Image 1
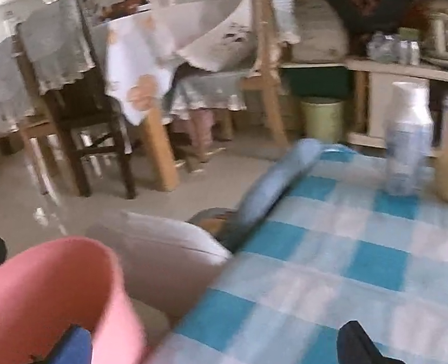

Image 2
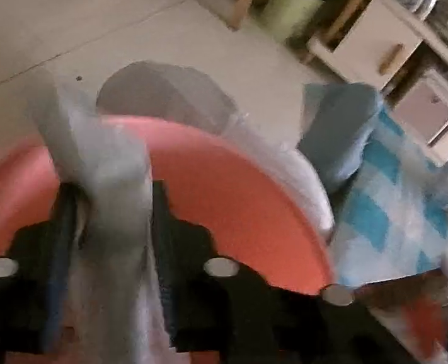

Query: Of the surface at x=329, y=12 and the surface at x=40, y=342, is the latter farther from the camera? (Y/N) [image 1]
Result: N
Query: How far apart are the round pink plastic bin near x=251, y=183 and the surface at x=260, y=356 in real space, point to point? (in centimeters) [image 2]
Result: 18.0 centimetres
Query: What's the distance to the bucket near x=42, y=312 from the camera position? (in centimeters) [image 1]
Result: 32.2 centimetres
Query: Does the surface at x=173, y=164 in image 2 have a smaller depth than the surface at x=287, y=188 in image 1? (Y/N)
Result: Y
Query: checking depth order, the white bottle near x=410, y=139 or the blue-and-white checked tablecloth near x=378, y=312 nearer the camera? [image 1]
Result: the blue-and-white checked tablecloth
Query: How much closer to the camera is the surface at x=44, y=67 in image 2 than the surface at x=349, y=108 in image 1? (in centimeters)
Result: 54.9 centimetres
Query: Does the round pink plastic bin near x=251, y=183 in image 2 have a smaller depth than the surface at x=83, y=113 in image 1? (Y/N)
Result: Y
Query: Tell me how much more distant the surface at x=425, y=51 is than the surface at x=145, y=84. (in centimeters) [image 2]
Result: 93.0 centimetres
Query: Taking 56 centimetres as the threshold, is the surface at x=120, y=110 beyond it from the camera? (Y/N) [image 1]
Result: Y
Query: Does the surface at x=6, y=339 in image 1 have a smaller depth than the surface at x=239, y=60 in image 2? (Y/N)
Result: Y
